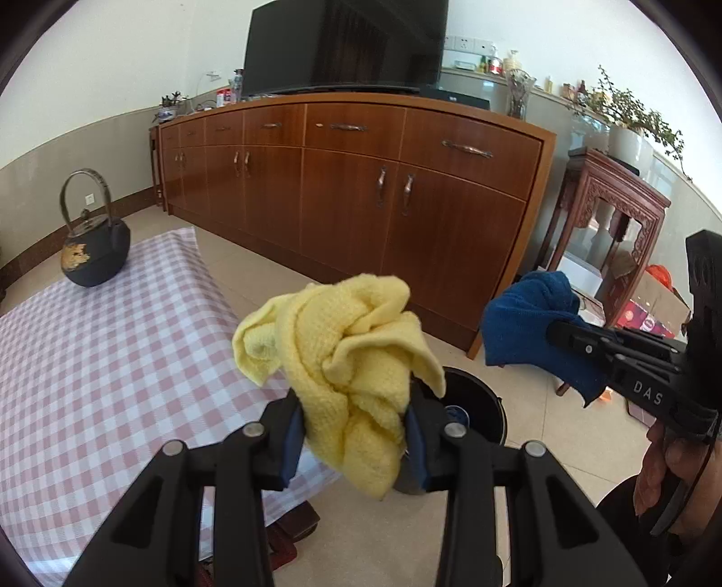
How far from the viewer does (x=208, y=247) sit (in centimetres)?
136.5

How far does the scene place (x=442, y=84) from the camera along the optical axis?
81.6 cm

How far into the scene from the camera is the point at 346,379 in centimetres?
9.3

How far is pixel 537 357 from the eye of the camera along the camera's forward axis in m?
0.155

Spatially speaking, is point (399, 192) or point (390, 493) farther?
point (399, 192)

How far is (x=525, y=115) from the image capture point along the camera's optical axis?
652 millimetres

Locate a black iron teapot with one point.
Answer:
(95,249)

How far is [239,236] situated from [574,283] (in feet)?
5.044

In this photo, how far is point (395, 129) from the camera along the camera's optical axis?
67.5cm

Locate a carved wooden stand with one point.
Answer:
[615,226]

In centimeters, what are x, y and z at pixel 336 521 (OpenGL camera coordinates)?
(-3.6, -46.6, -46.9)

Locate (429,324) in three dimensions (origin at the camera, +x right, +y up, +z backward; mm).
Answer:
(272, -59, -958)

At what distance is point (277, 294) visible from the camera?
3.571ft

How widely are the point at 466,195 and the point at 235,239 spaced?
1193 mm

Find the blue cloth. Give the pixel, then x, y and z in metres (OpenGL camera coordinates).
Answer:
[524, 330], at (0.112, -0.015, -0.156)

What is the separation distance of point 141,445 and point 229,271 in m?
1.152

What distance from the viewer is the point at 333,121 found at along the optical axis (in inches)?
29.79

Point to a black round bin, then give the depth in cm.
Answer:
(474, 402), 53.4 cm

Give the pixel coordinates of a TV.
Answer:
[348, 45]

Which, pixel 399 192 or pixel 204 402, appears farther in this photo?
pixel 399 192

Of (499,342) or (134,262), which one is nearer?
(499,342)

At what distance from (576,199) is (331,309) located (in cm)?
77.5

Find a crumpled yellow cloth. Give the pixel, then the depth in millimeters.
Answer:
(348,357), 93 millimeters
